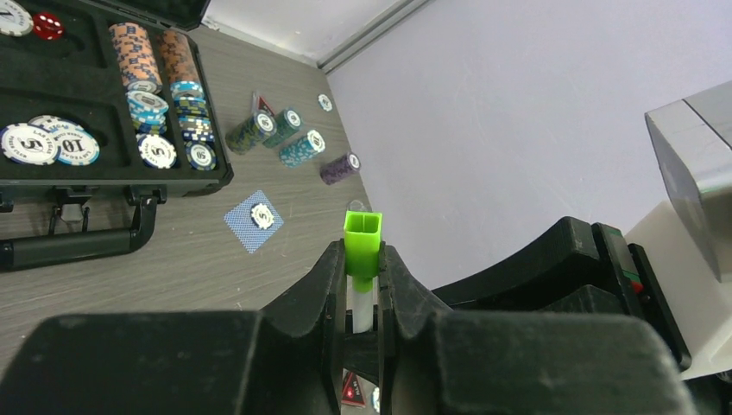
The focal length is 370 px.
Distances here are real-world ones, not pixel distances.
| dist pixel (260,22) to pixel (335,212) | 36.9 centimetres. |
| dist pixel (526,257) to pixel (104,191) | 37.0 centimetres. |
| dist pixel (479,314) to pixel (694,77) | 71.4 centimetres. |
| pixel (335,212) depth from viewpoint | 69.1 centimetres. |
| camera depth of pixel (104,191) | 34.7 centimetres. |
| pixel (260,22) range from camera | 66.8 centimetres. |
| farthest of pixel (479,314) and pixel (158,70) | Pixel (158,70). |
